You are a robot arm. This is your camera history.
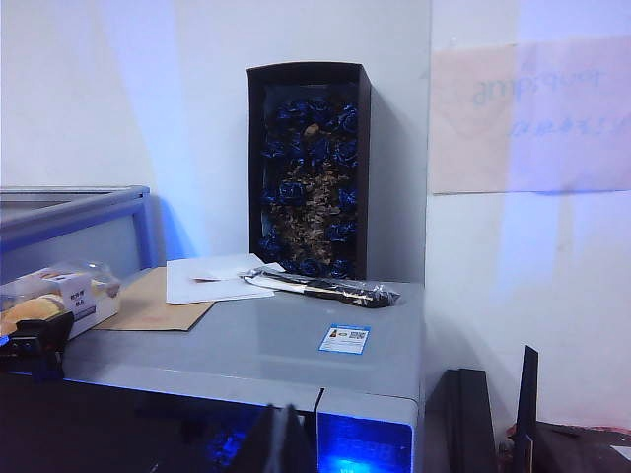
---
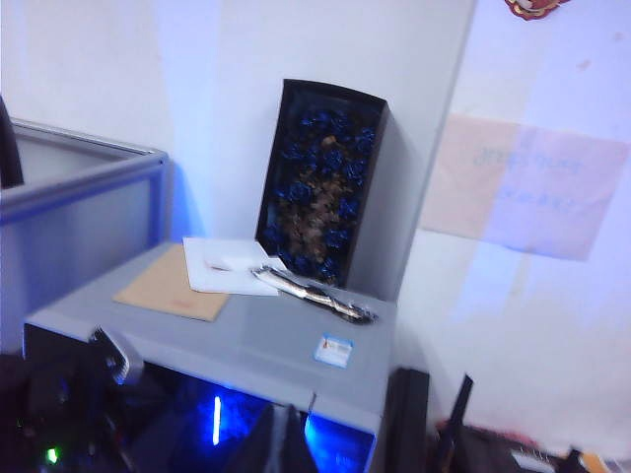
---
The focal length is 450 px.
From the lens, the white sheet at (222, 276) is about 74.9 centimeters away.
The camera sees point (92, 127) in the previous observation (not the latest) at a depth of 103.8 centimeters.
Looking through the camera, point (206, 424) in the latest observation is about 55.4 centimeters away.
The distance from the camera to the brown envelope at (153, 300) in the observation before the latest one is 59.2 centimeters.
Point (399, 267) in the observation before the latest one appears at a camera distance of 94.8 centimeters.
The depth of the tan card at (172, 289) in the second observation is 68.6 centimeters.
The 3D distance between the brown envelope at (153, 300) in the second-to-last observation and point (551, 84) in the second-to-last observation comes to 63.2 centimeters.
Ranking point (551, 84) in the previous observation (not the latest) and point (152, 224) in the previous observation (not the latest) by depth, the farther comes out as point (152, 224) in the previous observation (not the latest).
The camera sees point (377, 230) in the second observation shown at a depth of 106.0 centimeters.
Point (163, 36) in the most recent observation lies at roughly 103.2 centimeters from the camera.
